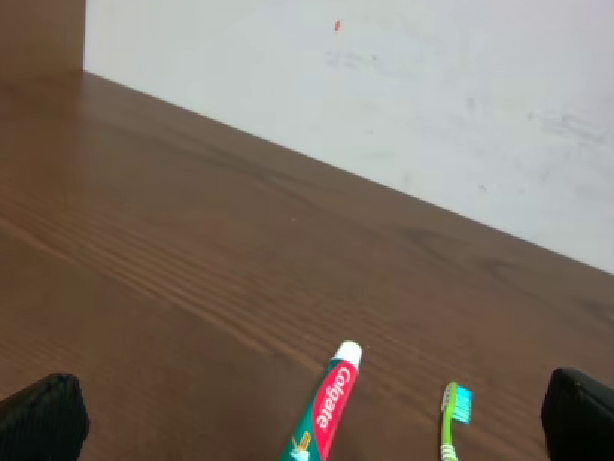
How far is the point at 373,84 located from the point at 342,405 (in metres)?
0.412

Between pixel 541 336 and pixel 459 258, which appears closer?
pixel 541 336

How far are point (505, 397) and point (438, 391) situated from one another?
0.056 meters

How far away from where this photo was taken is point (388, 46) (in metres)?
0.564

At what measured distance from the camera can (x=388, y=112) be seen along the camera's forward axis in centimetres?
59.7

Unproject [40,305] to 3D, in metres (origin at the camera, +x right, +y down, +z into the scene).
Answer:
(-0.177, 0.050, 0.320)

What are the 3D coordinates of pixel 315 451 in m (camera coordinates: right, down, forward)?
(0.004, 0.119, 0.261)

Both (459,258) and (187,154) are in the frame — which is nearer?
(459,258)

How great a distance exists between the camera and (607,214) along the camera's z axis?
56.3 cm

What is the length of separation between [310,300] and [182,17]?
44.4 cm

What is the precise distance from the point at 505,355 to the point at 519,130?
27.8cm

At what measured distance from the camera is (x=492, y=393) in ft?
1.188

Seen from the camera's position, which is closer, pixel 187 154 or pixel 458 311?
pixel 458 311

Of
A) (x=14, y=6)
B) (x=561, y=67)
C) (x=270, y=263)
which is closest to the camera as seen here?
(x=270, y=263)

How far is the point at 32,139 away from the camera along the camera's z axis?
50.1 centimetres

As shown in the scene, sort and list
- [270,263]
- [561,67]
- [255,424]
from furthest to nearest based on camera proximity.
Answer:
[561,67], [270,263], [255,424]

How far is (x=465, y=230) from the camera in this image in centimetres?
58.8

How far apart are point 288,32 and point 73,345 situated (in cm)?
45.1

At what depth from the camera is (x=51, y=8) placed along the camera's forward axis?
2.032ft

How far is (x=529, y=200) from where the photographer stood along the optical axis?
585mm

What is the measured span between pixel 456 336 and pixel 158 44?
53.8 centimetres

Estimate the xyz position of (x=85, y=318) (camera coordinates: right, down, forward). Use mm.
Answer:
(-147, 58, 320)

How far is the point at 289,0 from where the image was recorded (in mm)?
578
